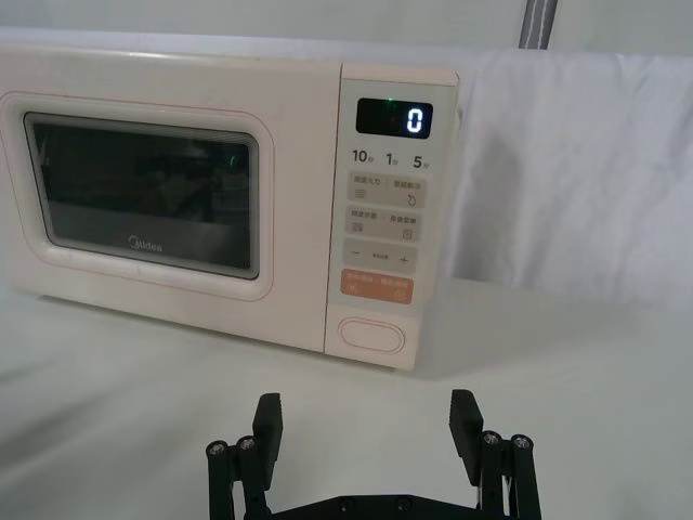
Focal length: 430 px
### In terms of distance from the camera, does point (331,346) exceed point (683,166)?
no

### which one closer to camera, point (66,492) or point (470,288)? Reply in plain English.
Should be point (66,492).

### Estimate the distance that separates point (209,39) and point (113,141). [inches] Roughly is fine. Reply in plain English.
Around 15 inches.

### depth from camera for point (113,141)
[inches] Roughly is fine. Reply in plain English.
Point (113,141) sits about 14 inches away.

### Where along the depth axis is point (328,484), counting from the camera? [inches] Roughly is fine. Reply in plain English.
11 inches, roughly.

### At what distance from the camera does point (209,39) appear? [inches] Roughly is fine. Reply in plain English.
The depth is 26 inches.

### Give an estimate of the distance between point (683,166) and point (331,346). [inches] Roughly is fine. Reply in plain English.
It comes to 21 inches.

